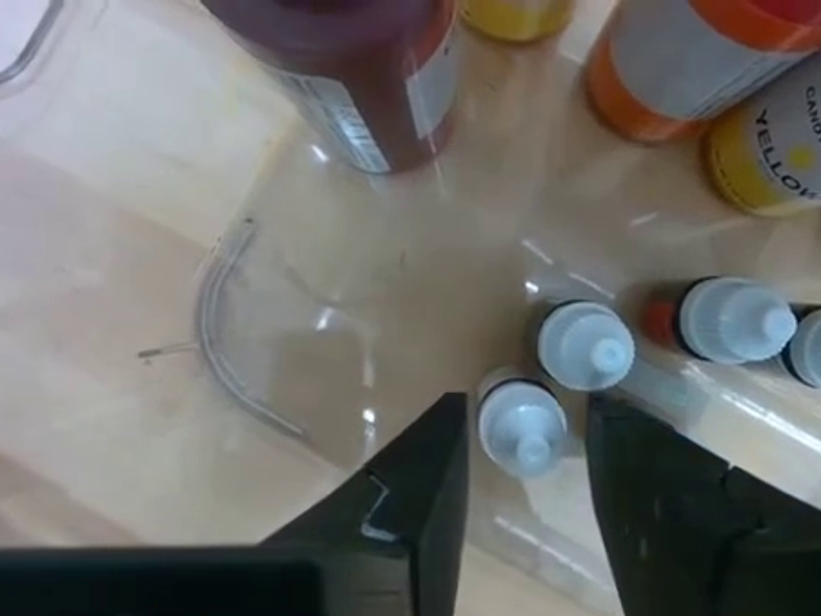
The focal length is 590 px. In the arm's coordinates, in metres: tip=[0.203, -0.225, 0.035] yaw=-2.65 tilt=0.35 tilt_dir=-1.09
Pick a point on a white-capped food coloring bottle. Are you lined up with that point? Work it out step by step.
White-capped food coloring bottle: at (520, 424)
Going straight down, the gripper lands at: (538, 426)
Offset right in the picture ~ -0.003 m
Offset up in the picture ~ 0.001 m
Picture right, in the arm's axes = (cos(yaw), sin(yaw)) = (cos(-2.65), sin(-2.65)) = (-0.882, -0.472)
Picture up, in the arm's axes = (-sin(yaw), cos(yaw)) = (0.472, -0.882)
Move = offset right * picture right + offset up * picture up = -0.003 * (-0.882, -0.472) + 0.001 * (0.472, -0.882) = (0.003, 0.001) m
Goal = tip + move = (0.203, -0.225) + (0.003, 0.001) = (0.206, -0.224) m
Distance to move = sqrt(0.003**2 + 0.001**2) = 0.003 m
Lined up (within 0.02 m)? 0.003 < 0.02, so yes
